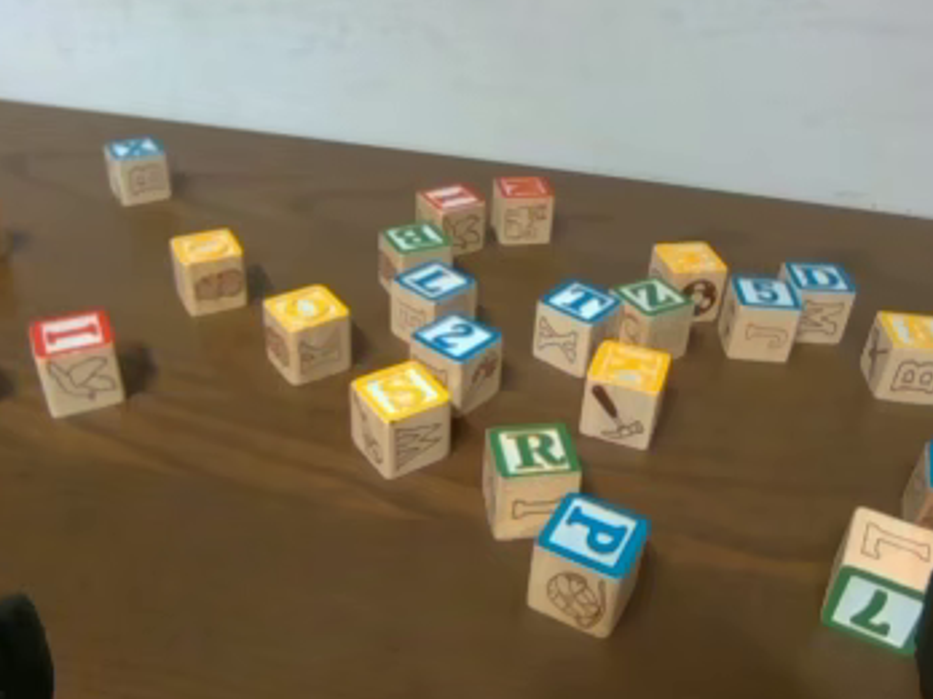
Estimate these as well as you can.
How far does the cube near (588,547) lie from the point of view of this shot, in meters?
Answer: 0.277
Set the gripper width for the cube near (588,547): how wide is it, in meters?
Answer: 0.033
